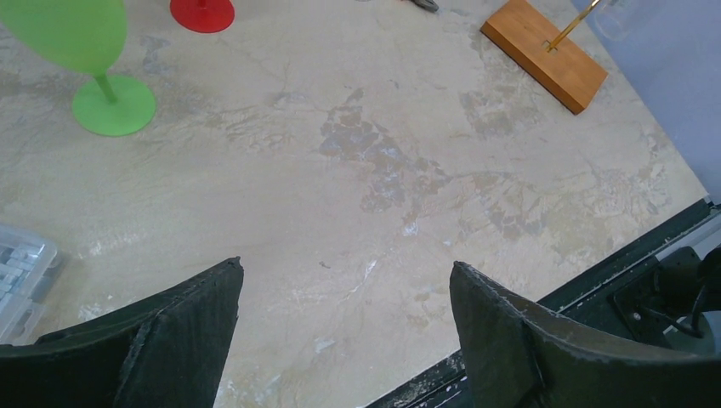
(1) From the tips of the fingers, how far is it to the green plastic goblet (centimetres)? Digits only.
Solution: 26.4
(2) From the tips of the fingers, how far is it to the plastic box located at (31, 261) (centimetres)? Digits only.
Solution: 29.2
